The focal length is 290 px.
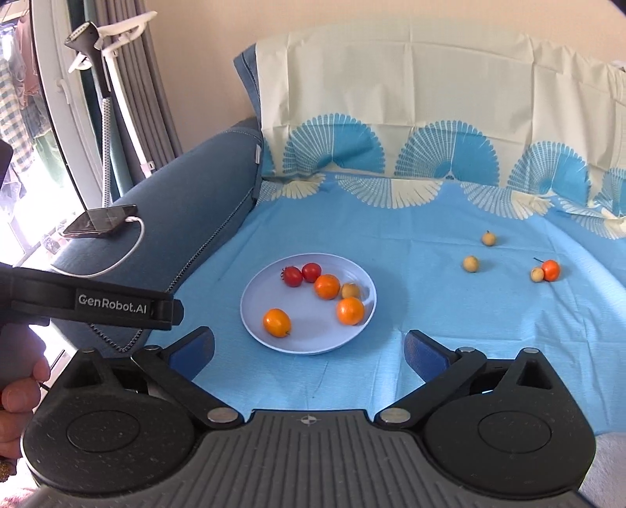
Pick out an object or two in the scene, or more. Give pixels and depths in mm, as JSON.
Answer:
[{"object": "blue bedsheet", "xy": [391, 371], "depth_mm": 331}]

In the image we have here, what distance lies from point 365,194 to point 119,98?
775 mm

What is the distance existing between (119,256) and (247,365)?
0.241 metres

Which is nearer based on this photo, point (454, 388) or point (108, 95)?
point (454, 388)

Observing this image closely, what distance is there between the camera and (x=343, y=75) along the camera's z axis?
59.4cm

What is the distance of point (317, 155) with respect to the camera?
70.0 centimetres

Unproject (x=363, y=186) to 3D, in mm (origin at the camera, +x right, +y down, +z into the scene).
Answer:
(126, -179, 674)

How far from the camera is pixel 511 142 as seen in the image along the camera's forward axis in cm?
54.7

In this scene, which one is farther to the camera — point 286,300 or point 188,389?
point 286,300

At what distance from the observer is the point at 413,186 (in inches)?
25.31

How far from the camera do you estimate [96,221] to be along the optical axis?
389 millimetres

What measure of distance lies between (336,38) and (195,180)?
47.7cm

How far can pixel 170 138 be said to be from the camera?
3.242 ft

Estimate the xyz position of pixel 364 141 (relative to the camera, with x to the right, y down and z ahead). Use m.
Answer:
(0.131, -0.291, 0.656)

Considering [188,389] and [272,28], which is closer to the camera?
[188,389]

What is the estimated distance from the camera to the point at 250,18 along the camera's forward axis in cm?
65.6

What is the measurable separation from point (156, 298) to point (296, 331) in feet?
0.890

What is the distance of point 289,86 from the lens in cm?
63.8
